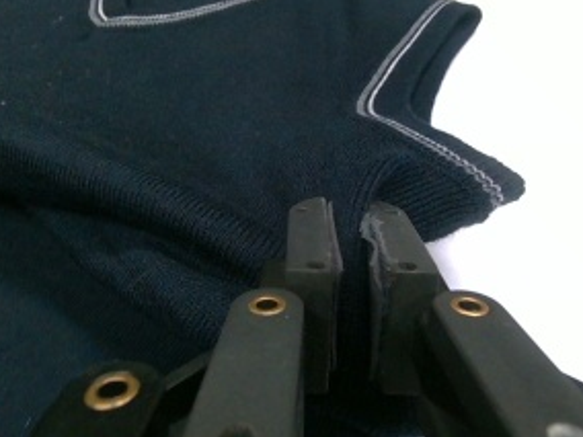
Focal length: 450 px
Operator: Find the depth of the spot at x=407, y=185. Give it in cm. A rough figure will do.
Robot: 13 cm.
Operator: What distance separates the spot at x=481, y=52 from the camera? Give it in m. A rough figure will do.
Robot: 0.25 m.
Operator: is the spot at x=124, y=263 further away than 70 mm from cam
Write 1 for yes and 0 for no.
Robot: 1
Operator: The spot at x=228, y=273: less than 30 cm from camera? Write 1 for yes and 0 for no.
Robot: 1
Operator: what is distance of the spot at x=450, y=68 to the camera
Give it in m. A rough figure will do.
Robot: 0.24 m.
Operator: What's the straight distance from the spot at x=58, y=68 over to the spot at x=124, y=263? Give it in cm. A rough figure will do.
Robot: 13 cm.
